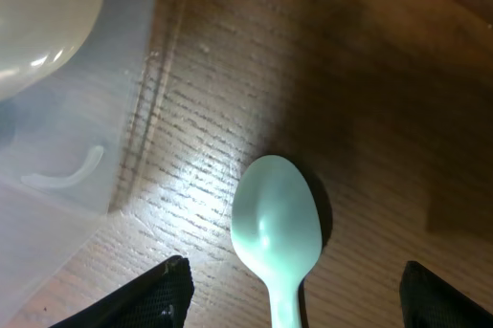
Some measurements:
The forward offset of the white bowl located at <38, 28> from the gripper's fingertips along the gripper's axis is 0.04 metres.
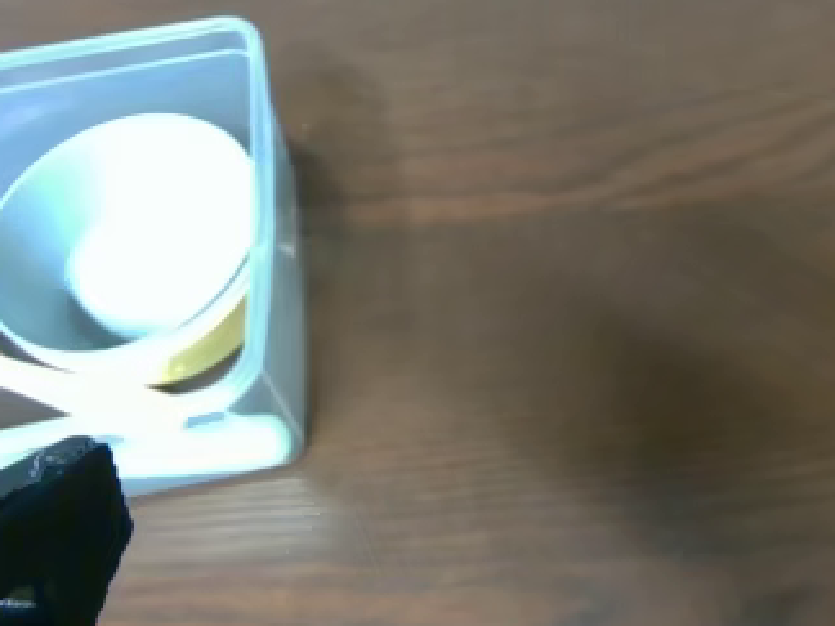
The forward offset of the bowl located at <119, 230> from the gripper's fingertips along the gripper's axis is 0.28 metres.
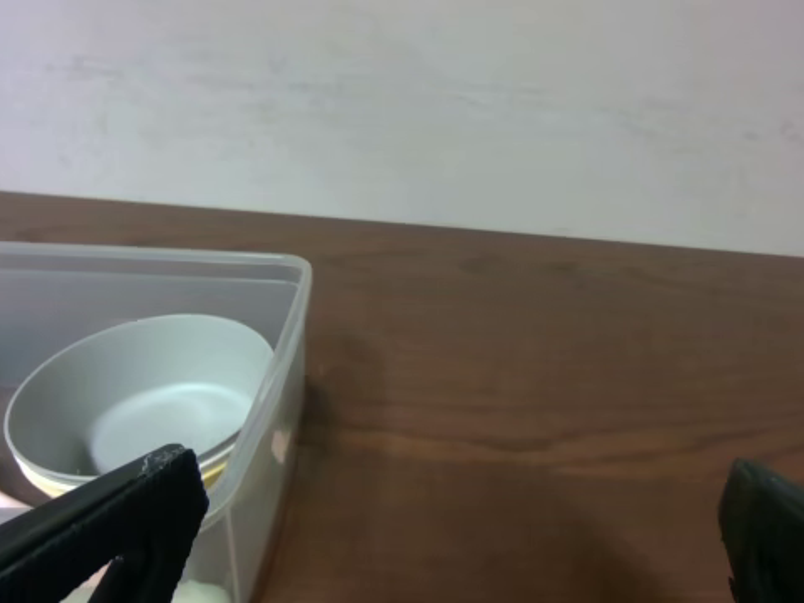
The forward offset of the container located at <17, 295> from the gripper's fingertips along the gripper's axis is 0.22 metres.
